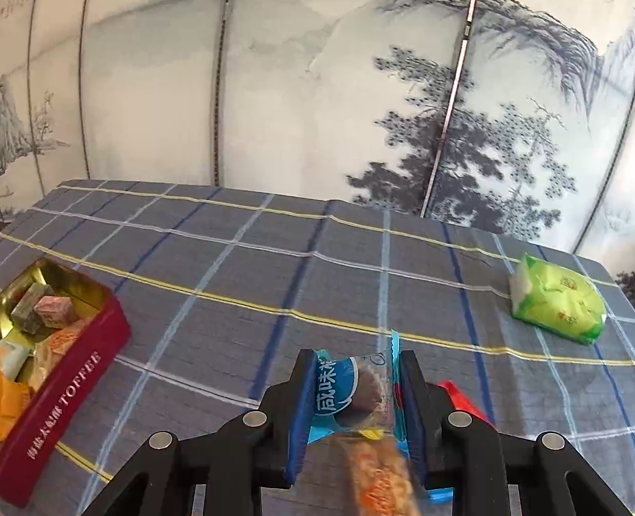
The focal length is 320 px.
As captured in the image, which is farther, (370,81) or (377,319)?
(370,81)

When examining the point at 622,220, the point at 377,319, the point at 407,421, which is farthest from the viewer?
the point at 622,220

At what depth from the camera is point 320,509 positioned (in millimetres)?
167

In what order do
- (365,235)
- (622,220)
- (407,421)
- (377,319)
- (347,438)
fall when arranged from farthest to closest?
1. (622,220)
2. (365,235)
3. (377,319)
4. (347,438)
5. (407,421)

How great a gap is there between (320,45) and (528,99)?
1.459ft

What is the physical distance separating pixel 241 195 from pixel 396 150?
1.070 feet

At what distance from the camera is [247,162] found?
70.5 centimetres

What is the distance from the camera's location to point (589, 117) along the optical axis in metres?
0.479

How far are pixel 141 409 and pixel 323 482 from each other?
16.0 centimetres

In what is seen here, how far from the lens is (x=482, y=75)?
490 mm

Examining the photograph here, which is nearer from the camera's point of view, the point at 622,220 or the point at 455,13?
the point at 455,13

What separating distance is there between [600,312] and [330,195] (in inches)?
22.96

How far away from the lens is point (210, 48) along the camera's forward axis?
56.4 centimetres

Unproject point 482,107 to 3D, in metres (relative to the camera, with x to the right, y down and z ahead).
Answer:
(0.323, -0.315, 0.529)

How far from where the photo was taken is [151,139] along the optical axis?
0.708 meters

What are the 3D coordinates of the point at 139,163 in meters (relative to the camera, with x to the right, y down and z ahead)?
(-0.500, -0.265, 0.751)

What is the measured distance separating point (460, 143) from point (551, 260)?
0.302 meters

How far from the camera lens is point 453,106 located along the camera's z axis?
0.540 metres

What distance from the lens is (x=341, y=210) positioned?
531 millimetres

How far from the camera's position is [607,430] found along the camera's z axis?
0.191 m

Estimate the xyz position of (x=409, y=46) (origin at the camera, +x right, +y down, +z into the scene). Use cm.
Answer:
(16.2, -41.4, 49.5)

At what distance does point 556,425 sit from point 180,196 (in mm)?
651

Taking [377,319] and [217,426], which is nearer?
[217,426]
